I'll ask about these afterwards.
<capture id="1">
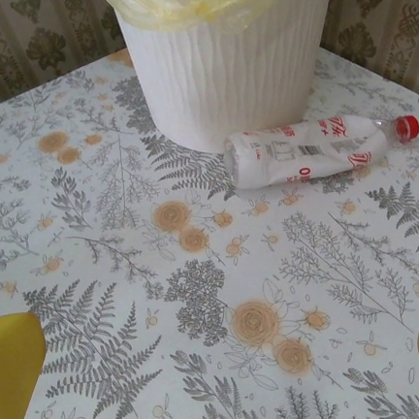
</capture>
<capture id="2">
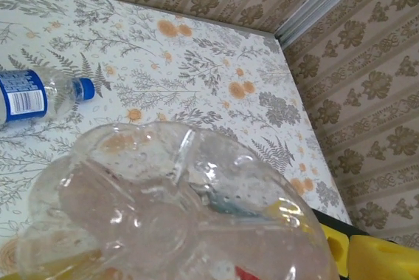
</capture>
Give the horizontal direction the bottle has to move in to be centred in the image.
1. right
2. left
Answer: 1
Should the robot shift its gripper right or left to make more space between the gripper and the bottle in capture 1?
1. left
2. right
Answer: 1
